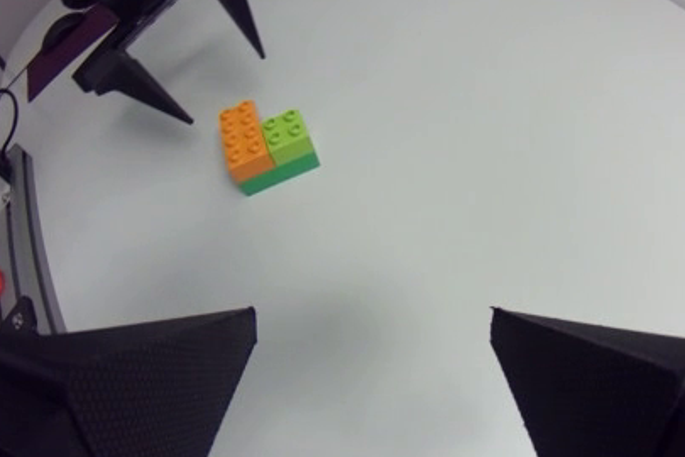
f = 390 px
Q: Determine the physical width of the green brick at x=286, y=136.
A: 2.9 cm
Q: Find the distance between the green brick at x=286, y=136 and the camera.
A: 26.9 cm
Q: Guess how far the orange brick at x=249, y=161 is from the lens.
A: 26.3 cm
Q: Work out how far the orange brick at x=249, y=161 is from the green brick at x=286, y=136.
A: 3.2 cm
